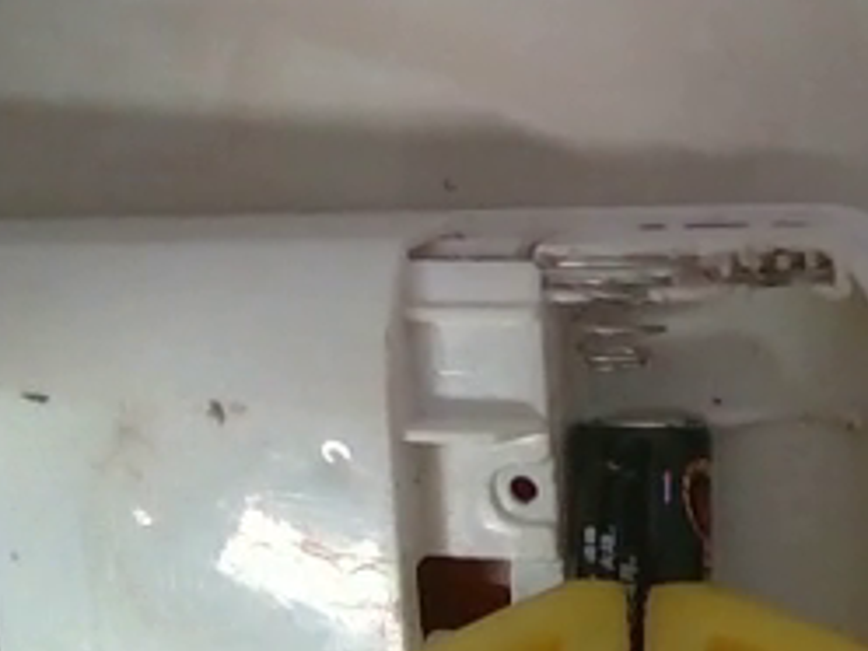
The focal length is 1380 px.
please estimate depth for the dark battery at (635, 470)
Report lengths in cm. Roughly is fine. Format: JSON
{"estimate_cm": 10}
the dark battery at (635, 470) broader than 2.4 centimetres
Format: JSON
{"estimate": false}
